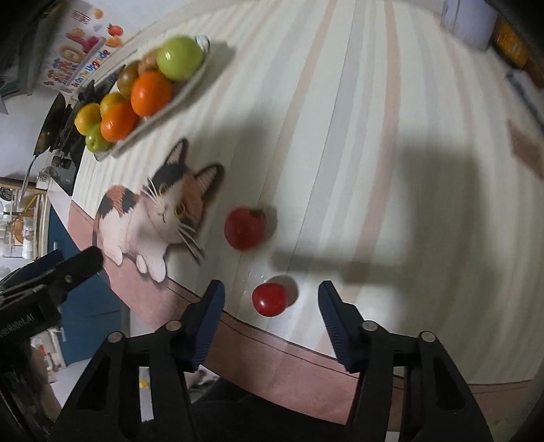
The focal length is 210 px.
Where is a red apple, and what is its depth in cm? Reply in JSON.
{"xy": [244, 223], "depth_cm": 15.0}
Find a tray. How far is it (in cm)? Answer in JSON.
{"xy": [186, 89], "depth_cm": 18.8}
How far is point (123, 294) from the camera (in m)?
0.239
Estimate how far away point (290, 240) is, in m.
0.162
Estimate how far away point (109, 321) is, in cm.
118.3
